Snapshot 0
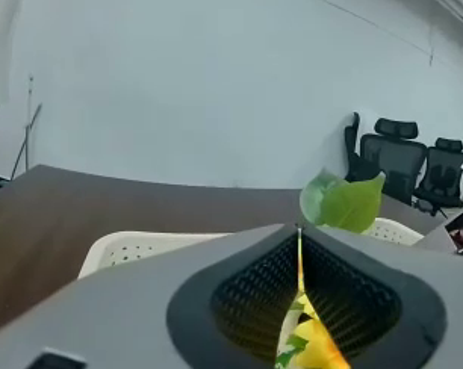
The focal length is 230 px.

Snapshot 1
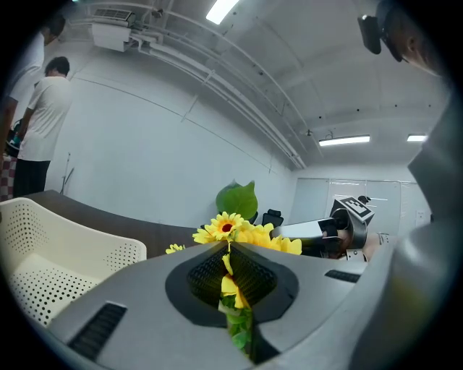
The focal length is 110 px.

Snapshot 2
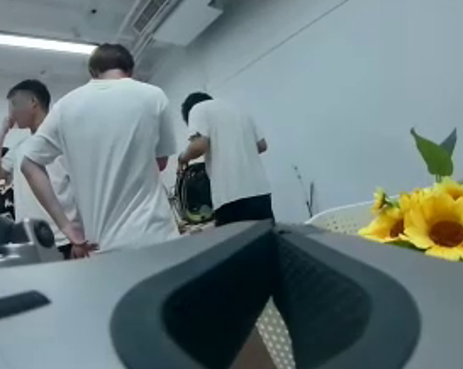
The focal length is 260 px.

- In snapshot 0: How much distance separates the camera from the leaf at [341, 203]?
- about 0.21 metres
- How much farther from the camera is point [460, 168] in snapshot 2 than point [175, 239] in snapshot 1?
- 0.83 metres
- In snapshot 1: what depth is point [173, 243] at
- about 0.44 metres
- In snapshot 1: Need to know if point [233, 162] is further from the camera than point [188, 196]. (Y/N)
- Y
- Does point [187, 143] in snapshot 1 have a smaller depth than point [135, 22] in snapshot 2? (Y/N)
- Y
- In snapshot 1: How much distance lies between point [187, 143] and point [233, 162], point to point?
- about 0.94 metres
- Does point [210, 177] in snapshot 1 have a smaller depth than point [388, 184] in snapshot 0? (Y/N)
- N
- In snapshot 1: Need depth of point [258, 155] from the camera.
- about 2.56 metres
